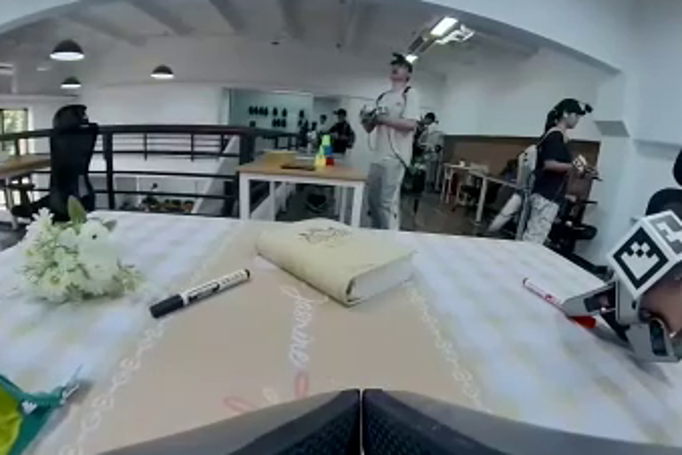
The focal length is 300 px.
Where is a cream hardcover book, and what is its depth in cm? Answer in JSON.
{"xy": [351, 264], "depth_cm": 40.2}
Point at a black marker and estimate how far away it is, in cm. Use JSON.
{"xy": [200, 292], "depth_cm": 35.5}
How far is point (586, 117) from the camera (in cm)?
271.8
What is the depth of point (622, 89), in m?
2.199
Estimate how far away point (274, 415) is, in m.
0.083
